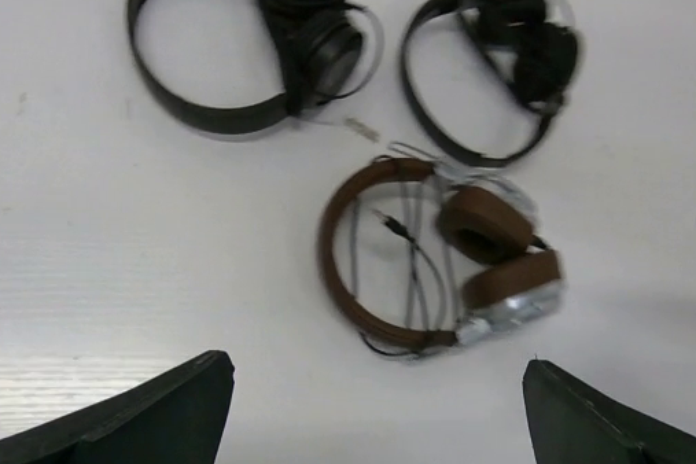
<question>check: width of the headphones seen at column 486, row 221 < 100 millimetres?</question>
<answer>No.</answer>
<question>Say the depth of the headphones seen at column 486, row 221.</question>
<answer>The range from the camera to the headphones seen at column 486, row 221 is 394 millimetres.</answer>
